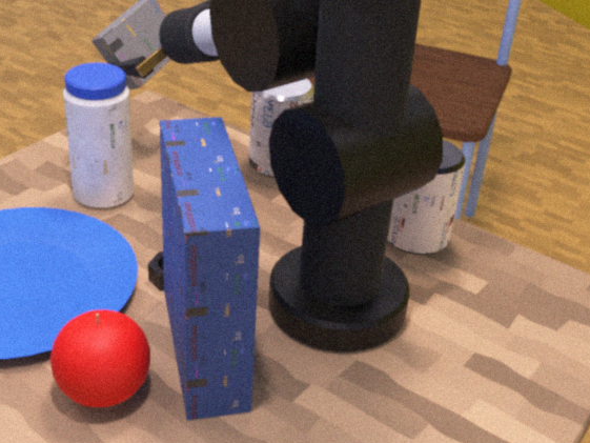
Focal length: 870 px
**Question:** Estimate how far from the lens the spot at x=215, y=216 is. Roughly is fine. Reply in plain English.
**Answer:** Roughly 636 millimeters.

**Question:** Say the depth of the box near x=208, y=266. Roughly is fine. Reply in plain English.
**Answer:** Roughly 639 millimeters.

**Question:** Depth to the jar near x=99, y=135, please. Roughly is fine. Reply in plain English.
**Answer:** Roughly 914 millimeters from the viewpoint.

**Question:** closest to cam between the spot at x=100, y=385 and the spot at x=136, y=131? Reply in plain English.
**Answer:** It looks like the spot at x=100, y=385 is nearer.

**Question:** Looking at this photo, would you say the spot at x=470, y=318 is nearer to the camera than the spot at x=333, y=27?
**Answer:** no

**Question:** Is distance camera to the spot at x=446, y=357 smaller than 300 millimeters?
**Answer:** no

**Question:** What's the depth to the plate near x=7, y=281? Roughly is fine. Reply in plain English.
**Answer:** I'd estimate 854 millimeters.

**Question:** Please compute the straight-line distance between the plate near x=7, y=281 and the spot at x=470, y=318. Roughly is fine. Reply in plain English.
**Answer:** About 459 millimeters.

